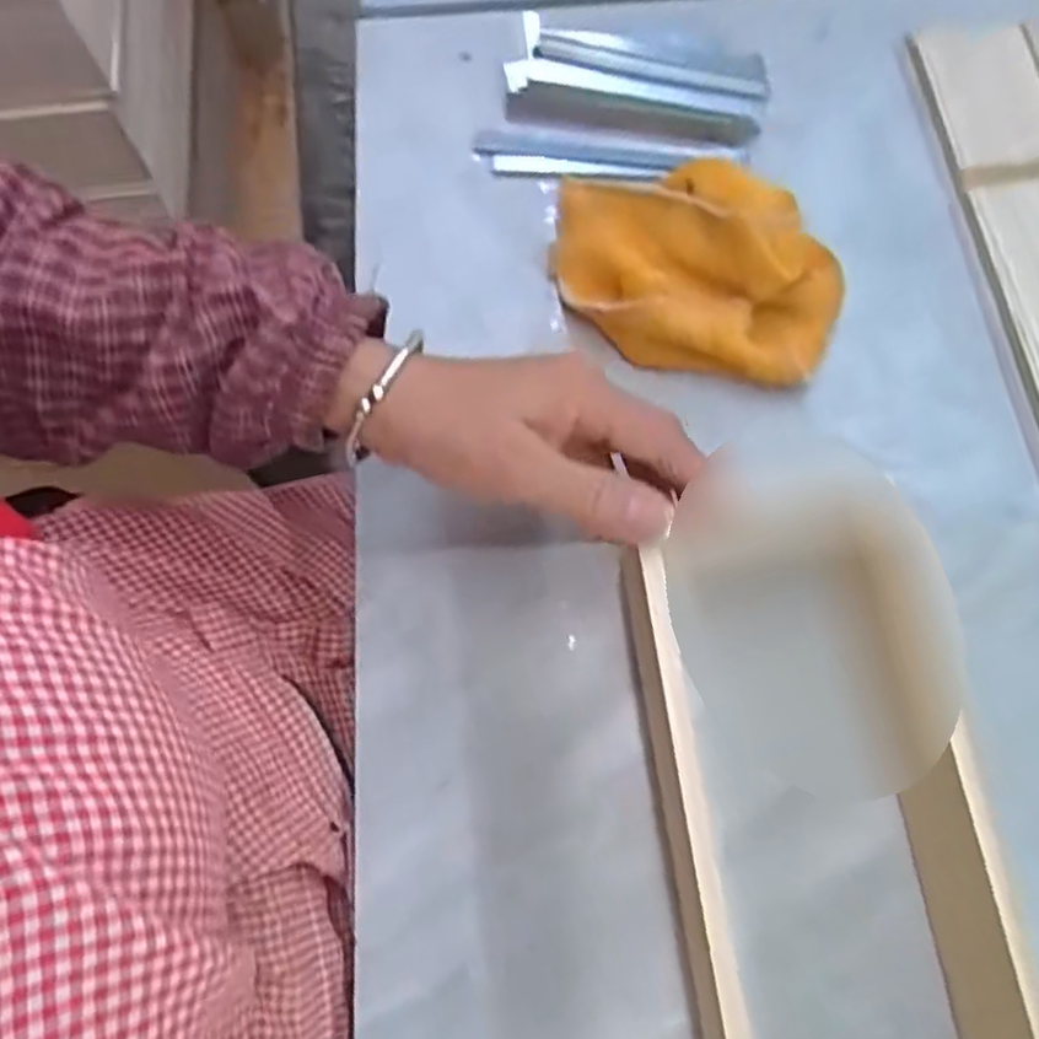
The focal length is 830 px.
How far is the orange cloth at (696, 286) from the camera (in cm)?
38.6
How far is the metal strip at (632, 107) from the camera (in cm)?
43.1
